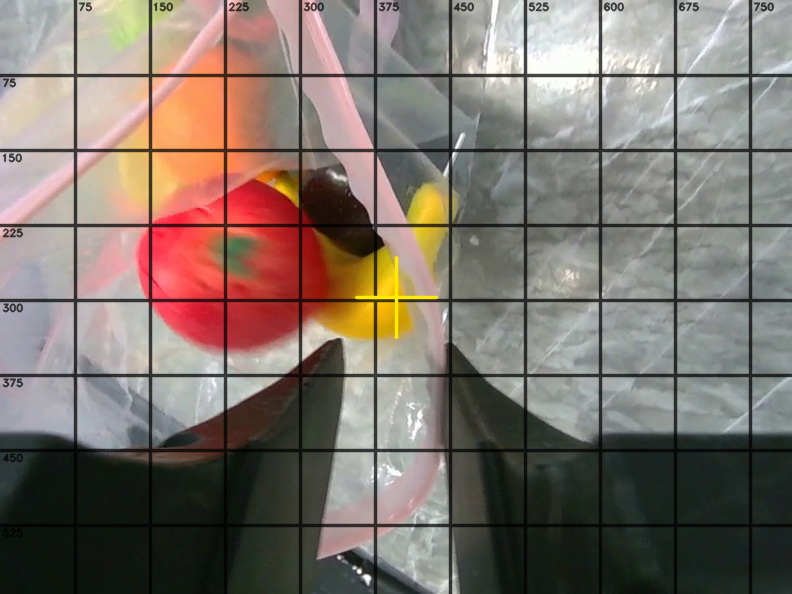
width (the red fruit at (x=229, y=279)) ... 6.7 centimeters
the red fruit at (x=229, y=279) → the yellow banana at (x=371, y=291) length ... 5.2 centimeters
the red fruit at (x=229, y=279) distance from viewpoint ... 17.4 centimeters
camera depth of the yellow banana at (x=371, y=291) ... 18.4 centimeters
